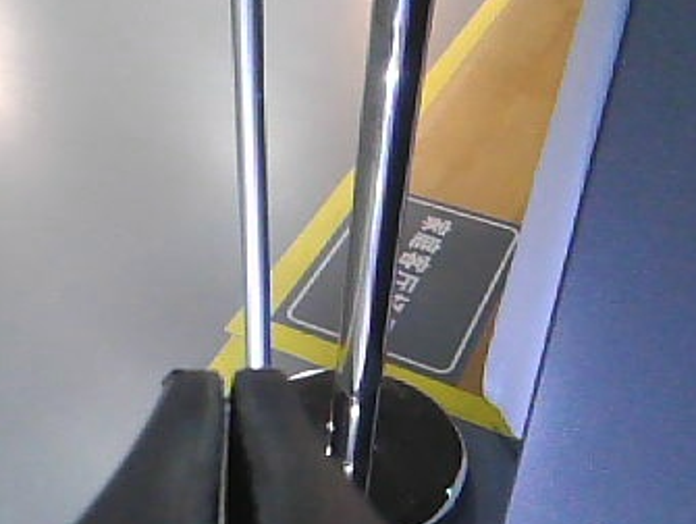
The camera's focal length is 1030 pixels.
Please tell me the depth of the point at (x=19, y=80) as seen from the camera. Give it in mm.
2247 millimetres
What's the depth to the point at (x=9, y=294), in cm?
164.6 centimetres
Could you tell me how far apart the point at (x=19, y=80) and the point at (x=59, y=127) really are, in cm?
25.0 centimetres
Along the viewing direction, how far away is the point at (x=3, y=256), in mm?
1725 millimetres
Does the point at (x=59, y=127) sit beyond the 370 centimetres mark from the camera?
no
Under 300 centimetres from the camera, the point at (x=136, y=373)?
yes
